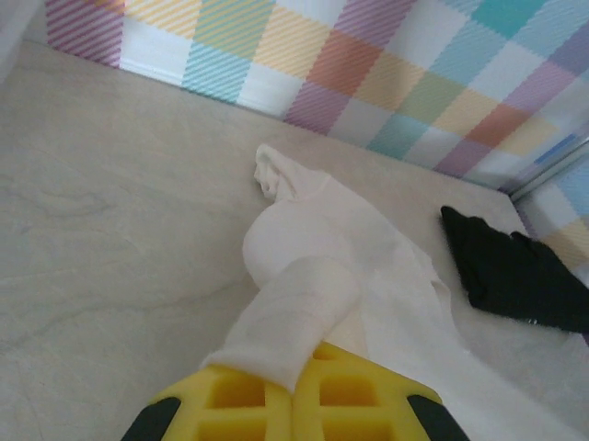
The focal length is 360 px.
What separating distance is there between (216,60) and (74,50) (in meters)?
0.191

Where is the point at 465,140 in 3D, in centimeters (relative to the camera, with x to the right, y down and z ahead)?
(34.4, -16.0, 70.3)

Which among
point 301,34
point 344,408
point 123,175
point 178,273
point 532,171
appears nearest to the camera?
point 344,408

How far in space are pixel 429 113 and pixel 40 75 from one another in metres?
0.592

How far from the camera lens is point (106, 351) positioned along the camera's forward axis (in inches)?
12.20

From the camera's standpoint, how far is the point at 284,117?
614 mm

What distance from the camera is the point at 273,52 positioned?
0.519m

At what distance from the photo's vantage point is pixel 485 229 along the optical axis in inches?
24.51

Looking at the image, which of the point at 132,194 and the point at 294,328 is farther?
the point at 132,194

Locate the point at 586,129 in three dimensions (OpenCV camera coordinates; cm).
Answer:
(59.1, -18.5, 71.1)

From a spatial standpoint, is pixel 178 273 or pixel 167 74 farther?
pixel 167 74

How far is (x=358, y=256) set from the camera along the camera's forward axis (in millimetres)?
462

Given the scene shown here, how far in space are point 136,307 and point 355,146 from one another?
46.9cm

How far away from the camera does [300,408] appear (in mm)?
61

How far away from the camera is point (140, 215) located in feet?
1.301

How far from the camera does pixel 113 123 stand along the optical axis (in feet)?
1.484

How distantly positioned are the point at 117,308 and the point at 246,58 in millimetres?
382

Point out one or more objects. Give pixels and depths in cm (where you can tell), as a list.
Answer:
- shirt (313, 248)
- black garment (510, 271): 56.4 cm
